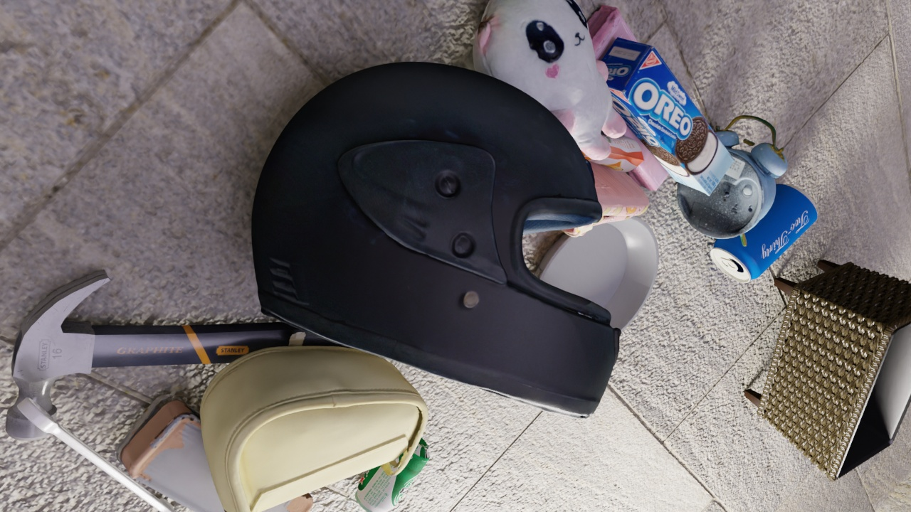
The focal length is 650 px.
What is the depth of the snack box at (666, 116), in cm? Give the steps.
Endpoints: (611, 42), (715, 189)
Physical size ≈ 19.9 cm
Apparent size = √((715 − 611)² + (189 − 42)²) = 180 px
Distance = focal length × physical size / apparent size = 650 × 19.9 / 180 = 71.9 cm
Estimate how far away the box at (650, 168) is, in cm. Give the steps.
Endpoints: (603, 4), (655, 190)
Physical size ≈ 22.2 cm
Apparent size = √((655 − 603)² + (190 − 4)²) = 193 px
Distance = focal length × physical size / apparent size = 650 × 22.2 / 193 = 74.8 cm
